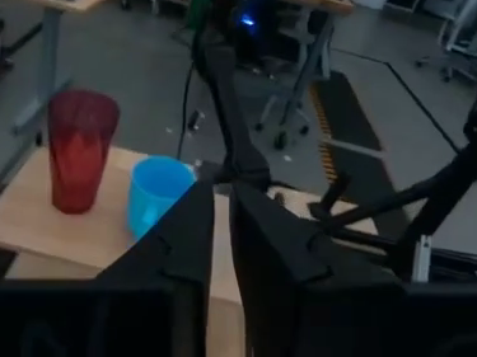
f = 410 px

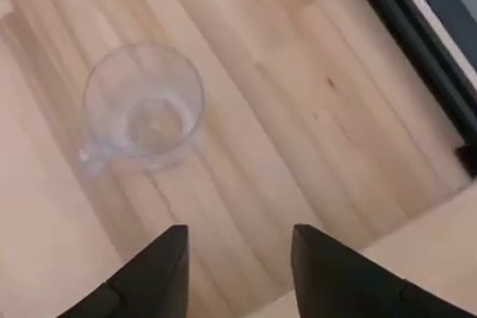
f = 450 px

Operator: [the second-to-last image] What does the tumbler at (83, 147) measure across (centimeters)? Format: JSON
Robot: {"answer_cm": 7.3}
